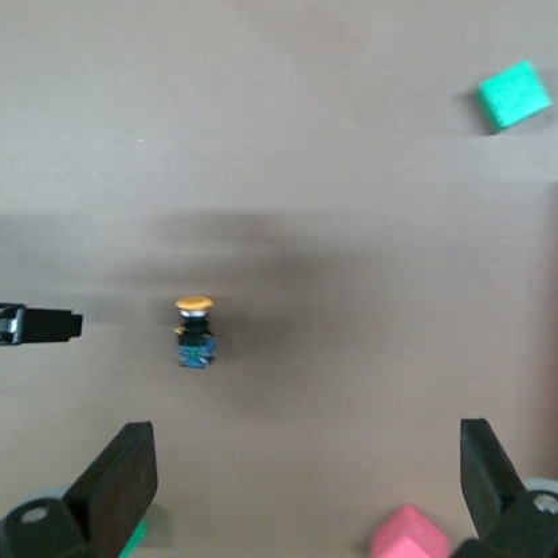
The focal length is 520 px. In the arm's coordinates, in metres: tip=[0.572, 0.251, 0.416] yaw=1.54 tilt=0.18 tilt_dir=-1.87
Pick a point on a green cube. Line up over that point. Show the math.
Green cube: pixel (514, 95)
Going straight down, the gripper lands at: (395, 266)
Gap right in the picture: about 0.118 m
Gap up in the picture: about 0.171 m
Picture right, in the arm's axes = (cos(yaw), sin(yaw)) = (cos(1.54), sin(1.54)) = (0.031, 1.000)
Picture up, in the arm's axes = (-sin(yaw), cos(yaw)) = (-1.000, 0.031)
Move = gap right * picture right + gap up * picture up = 0.118 * (0.031, 1.000) + 0.171 * (-1.000, 0.031) = (-0.167, 0.123) m
Goal = tip + move = (0.572, 0.251) + (-0.167, 0.123) = (0.405, 0.374) m
Distance to move = sqrt((-0.167)^2 + 0.123^2) = 0.207 m
Lined up before the move (within 0.02 m)? 0.207 >= 0.02, so no
